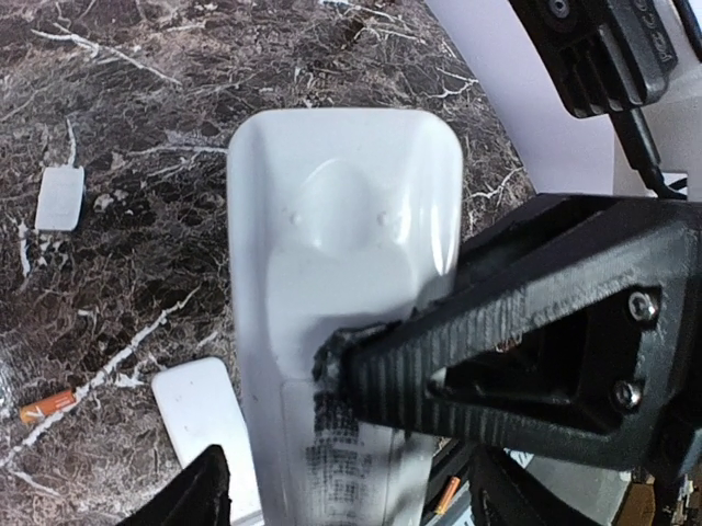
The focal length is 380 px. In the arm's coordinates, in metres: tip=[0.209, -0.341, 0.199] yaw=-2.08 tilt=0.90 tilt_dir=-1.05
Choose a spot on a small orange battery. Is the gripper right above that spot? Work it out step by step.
Small orange battery: pixel (40, 410)
Going straight down, the gripper lands at: (350, 463)
Gap right in the picture ≈ -0.120 m
Gap up in the picture ≈ -0.009 m (measured in the arm's xy plane; from this camera angle, the point appears above the landing spot)
Picture right, in the arm's axes = (cos(yaw), sin(yaw)) = (cos(-2.08), sin(-2.08)) = (-0.487, -0.873)
Picture up, in the arm's axes = (-sin(yaw), cos(yaw)) = (0.873, -0.487)
Move = gap right * picture right + gap up * picture up = -0.120 * (-0.487, -0.873) + (-0.009) * (0.873, -0.487) = (0.051, 0.109) m
Target = tip + move = (0.209, -0.341) + (0.051, 0.109) = (0.260, -0.232) m
Length of the move = sqrt(0.051^2 + 0.109^2) = 0.120 m
Lined up (within 0.02 m)? 0.120 >= 0.02, so no
